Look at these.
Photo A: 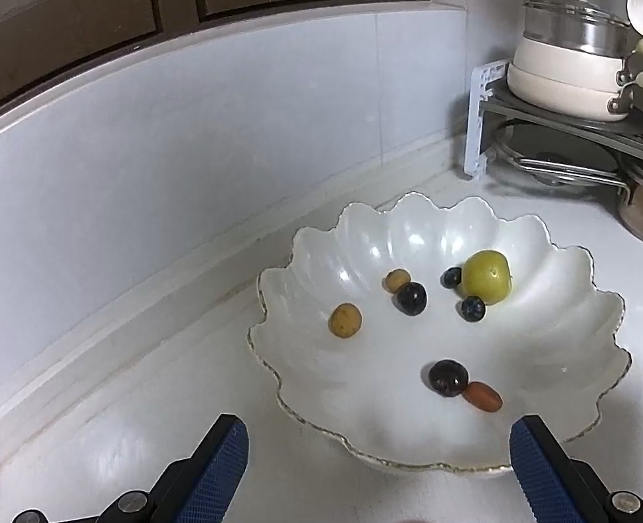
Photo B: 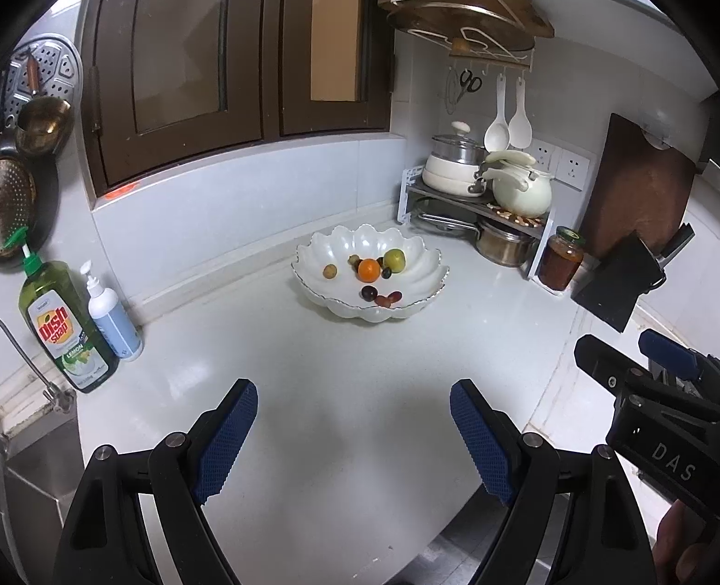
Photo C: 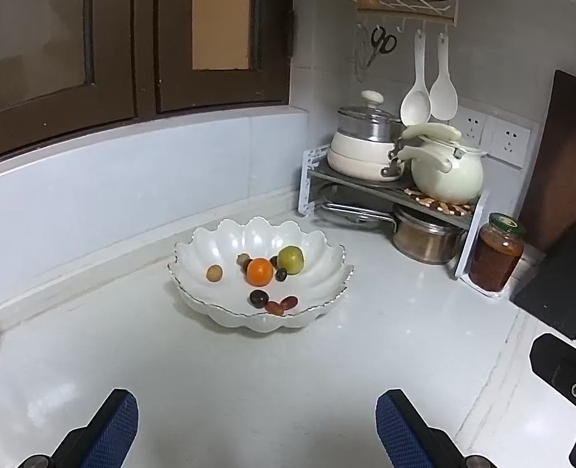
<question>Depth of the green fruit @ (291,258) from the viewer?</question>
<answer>about 59.4 cm</answer>
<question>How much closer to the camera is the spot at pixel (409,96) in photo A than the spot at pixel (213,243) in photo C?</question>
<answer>12.4 cm</answer>
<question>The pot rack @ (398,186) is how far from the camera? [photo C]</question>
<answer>about 72.0 cm</answer>
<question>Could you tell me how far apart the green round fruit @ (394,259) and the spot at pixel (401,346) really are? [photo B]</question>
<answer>about 19.4 cm</answer>
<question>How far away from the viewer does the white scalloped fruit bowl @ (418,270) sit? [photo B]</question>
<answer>about 57.1 cm</answer>
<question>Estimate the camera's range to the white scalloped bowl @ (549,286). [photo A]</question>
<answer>about 32.4 cm</answer>
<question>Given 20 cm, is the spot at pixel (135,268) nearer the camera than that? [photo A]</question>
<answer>no</answer>
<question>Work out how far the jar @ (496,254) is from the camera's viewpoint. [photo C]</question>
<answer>about 59.7 cm</answer>
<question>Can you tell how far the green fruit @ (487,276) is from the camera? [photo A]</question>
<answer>about 32.6 cm</answer>
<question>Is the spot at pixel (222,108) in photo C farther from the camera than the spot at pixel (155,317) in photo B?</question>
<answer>yes</answer>
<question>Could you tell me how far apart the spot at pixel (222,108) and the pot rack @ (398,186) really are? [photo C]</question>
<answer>about 40.6 cm</answer>
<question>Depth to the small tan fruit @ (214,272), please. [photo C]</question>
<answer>about 57.2 cm</answer>
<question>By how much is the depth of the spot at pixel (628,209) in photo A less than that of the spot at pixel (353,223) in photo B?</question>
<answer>31.6 cm</answer>
